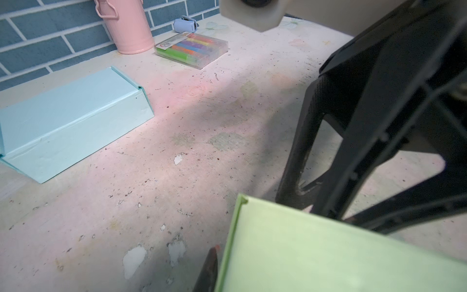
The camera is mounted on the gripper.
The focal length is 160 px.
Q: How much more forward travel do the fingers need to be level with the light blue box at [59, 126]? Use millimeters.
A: 118 millimeters
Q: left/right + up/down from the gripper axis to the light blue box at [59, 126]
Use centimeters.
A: Left 18 centimeters, up 4 centimeters
